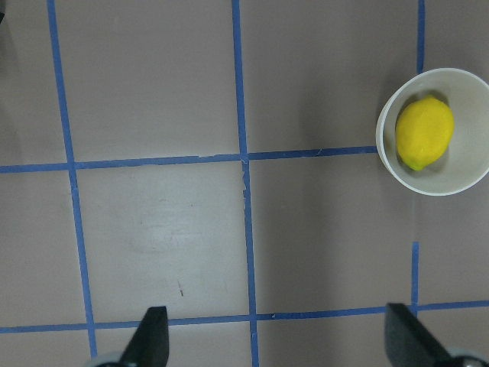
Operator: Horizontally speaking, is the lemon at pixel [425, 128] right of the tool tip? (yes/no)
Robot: yes
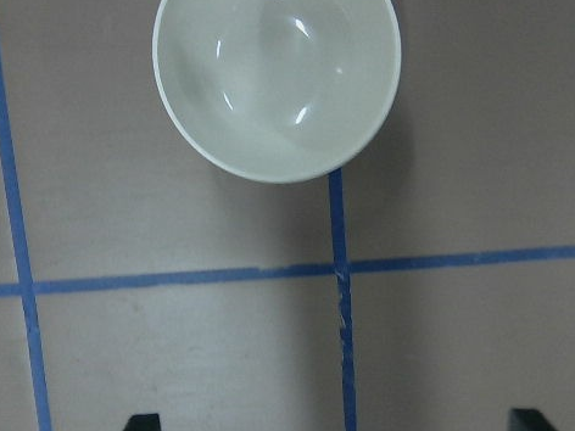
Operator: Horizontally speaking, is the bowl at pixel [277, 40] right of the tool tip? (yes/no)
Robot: no
